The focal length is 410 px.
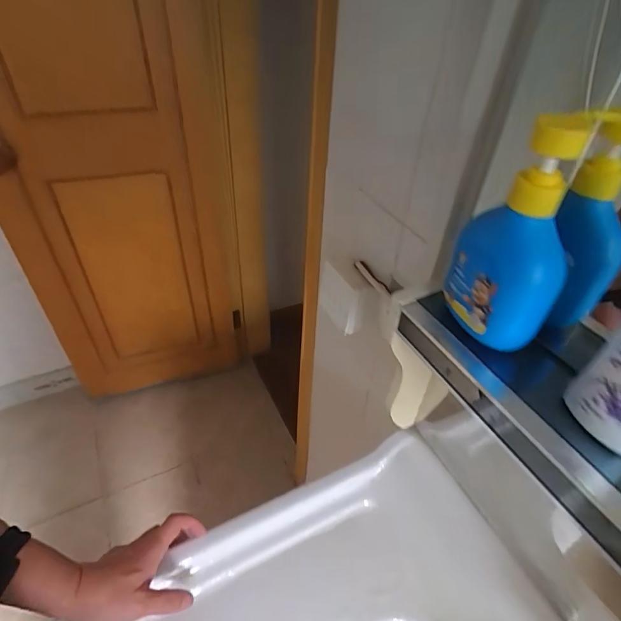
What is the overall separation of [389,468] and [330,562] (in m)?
0.140

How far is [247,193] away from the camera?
1400 mm

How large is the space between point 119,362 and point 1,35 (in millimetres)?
1044

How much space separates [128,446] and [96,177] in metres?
0.956

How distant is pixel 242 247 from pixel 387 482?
1215 mm

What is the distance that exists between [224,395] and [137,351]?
37.8 cm

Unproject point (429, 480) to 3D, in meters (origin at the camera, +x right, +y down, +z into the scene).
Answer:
(0.162, 0.231, 0.554)

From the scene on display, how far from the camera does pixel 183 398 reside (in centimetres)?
162.9

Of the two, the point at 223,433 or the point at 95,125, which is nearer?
the point at 95,125

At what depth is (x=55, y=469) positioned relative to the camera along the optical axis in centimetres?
139.6

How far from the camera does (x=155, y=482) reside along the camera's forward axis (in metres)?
1.445

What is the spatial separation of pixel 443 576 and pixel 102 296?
1232 millimetres

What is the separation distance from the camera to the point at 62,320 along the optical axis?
1371 mm

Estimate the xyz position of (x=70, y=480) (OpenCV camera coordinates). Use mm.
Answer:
(-819, 578, 1388)

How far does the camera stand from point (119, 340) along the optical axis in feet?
4.787

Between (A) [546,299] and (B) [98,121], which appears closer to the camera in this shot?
(A) [546,299]

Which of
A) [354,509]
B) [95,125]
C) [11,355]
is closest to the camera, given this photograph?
[354,509]

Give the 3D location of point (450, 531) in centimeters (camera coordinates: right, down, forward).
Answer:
(17.8, 28.0, 51.6)

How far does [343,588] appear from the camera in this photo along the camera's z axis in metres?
0.491

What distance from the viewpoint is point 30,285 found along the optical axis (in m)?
1.252

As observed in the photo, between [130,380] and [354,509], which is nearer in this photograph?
[354,509]

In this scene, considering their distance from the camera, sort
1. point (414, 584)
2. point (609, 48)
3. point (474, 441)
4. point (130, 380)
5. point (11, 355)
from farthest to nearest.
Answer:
1. point (130, 380)
2. point (11, 355)
3. point (609, 48)
4. point (474, 441)
5. point (414, 584)

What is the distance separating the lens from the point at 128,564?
42.7cm
